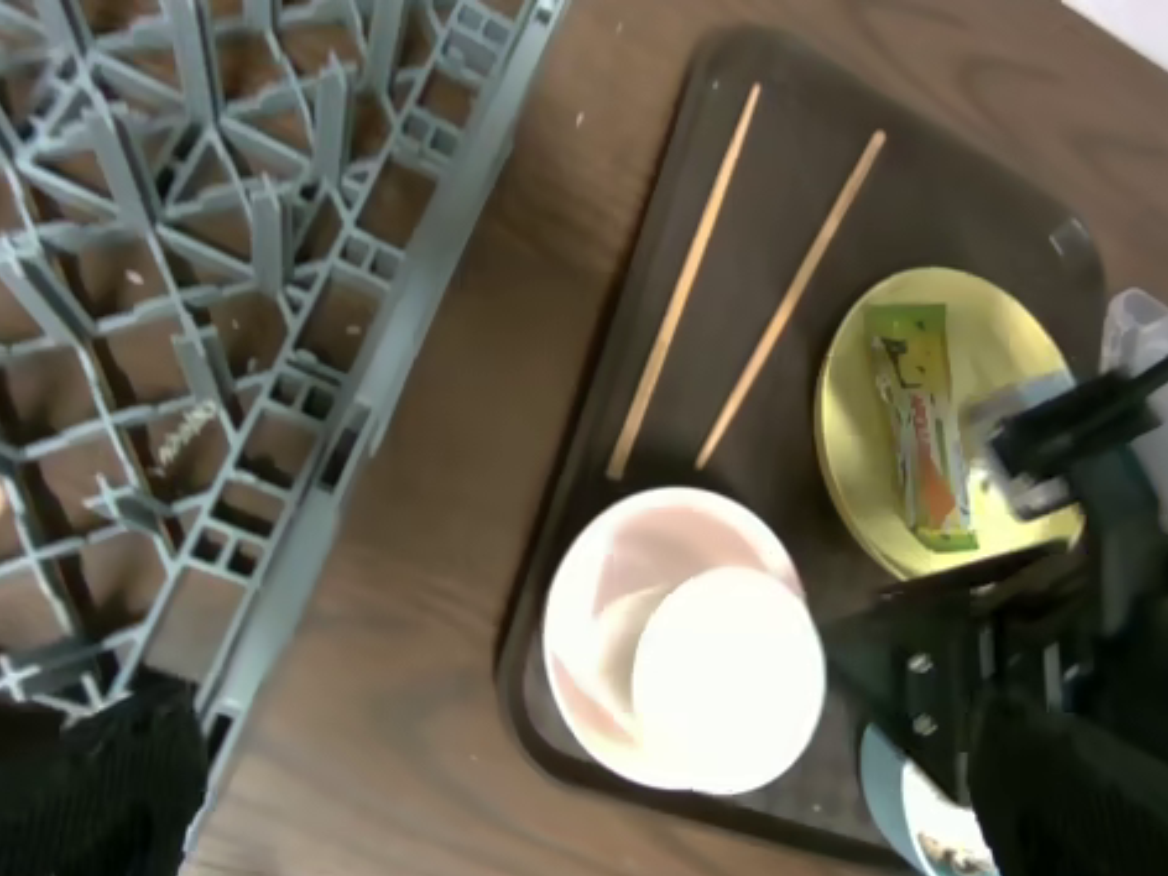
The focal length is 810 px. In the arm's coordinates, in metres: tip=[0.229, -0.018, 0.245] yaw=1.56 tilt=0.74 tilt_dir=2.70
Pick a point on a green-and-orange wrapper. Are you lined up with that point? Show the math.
Green-and-orange wrapper: pixel (926, 429)
Where the gripper would land if lowered straight down: (353, 644)
Offset right in the picture ≈ 0.285 m
Offset up in the picture ≈ 0.111 m
Picture right, in the arm's axes = (cos(yaw), sin(yaw)) = (cos(1.56), sin(1.56)) = (0.011, 1.000)
Picture up, in the arm's axes = (-sin(yaw), cos(yaw)) = (-1.000, 0.011)
Move = offset right · picture right + offset up · picture up = 0.285 · (0.011, 1.000) + 0.111 · (-1.000, 0.011) = (-0.108, 0.286) m
Goal = tip + move = (0.229, -0.018) + (-0.108, 0.286) = (0.121, 0.268) m
Distance to move = √((-0.108)² + 0.286²) = 0.306 m
Lined up (within 0.02 m)? 0.306 ≥ 0.02, so no
